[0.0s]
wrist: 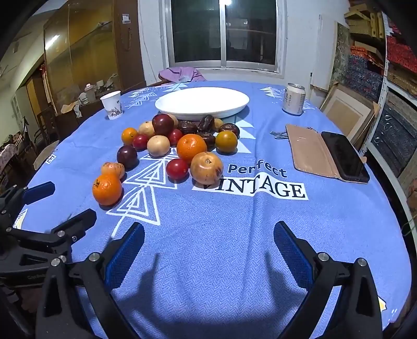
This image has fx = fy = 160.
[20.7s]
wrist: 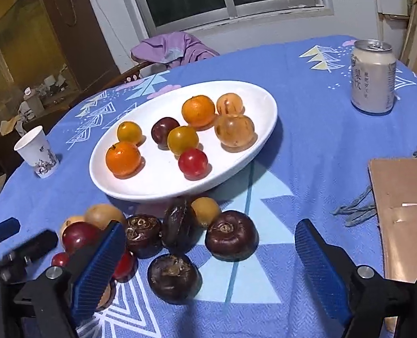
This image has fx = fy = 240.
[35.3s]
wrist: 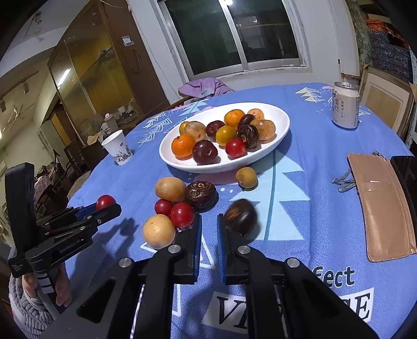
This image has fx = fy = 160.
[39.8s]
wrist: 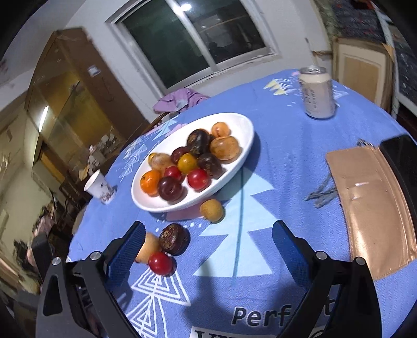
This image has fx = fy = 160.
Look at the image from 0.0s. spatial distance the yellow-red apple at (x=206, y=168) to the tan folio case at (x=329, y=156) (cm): 25.7
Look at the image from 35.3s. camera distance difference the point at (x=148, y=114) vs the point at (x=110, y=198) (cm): 100.6
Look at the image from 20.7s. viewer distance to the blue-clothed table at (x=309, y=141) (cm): 26.8
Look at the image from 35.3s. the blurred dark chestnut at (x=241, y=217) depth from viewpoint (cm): 13.3
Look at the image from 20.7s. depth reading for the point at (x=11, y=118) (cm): 133.0
